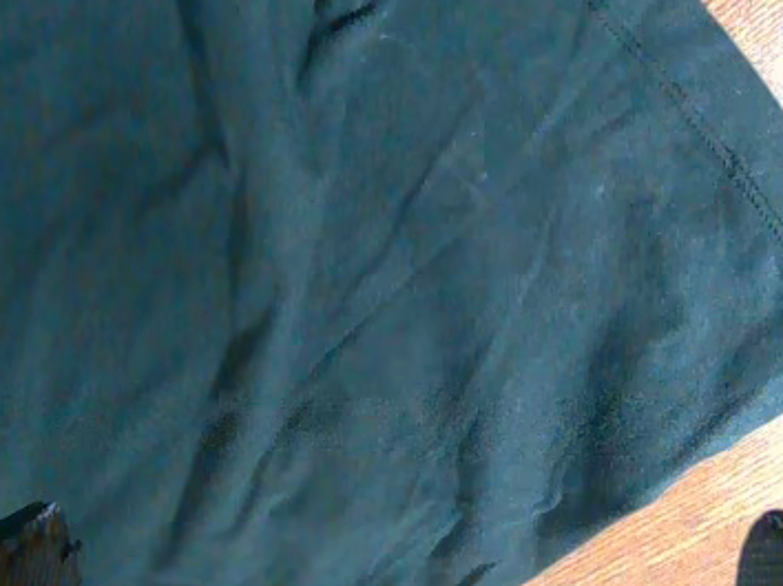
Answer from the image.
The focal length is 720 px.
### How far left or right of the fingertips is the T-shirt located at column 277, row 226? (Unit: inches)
1.9 in left

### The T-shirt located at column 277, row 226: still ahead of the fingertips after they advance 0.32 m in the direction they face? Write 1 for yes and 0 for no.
0

